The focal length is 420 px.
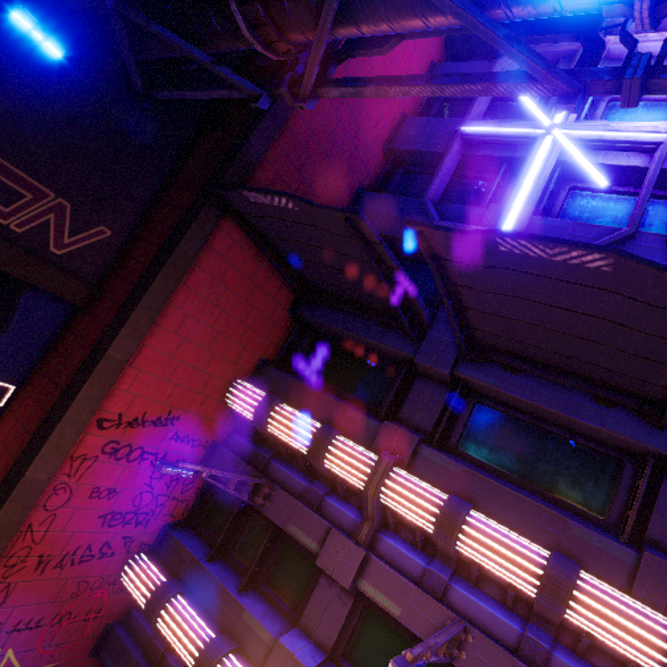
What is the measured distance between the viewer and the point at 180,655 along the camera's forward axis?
9.91 metres

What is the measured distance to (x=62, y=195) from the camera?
8968 mm

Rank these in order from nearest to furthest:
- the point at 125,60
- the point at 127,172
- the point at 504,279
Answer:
the point at 504,279 < the point at 125,60 < the point at 127,172

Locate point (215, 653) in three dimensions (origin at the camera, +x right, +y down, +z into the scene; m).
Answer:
(-2.27, 6.23, 8.66)

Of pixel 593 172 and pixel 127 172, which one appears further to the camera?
pixel 127 172

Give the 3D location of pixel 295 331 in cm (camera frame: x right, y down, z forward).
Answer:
(-105, -7, 1252)

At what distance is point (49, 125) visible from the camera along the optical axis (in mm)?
8509

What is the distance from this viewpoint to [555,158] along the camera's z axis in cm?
964

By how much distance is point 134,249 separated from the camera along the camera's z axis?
32.7 ft

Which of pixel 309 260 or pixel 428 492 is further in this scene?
pixel 309 260

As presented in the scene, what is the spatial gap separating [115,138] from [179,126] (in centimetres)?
162

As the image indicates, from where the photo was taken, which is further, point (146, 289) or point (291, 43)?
point (146, 289)

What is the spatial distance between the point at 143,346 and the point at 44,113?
4795 millimetres

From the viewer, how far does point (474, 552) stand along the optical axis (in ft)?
23.7

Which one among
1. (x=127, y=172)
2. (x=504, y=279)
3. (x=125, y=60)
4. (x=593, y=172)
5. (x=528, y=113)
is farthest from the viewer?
(x=528, y=113)

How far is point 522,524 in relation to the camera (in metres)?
7.46

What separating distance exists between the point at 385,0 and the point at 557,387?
7024 mm

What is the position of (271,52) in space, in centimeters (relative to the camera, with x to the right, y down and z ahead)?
(-92, -430, 643)

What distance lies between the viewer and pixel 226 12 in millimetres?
6167

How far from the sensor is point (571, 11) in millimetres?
3929

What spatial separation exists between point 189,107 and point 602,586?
12.8 meters

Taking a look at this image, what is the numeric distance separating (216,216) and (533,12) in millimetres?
6946

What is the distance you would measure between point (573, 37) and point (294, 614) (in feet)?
36.8
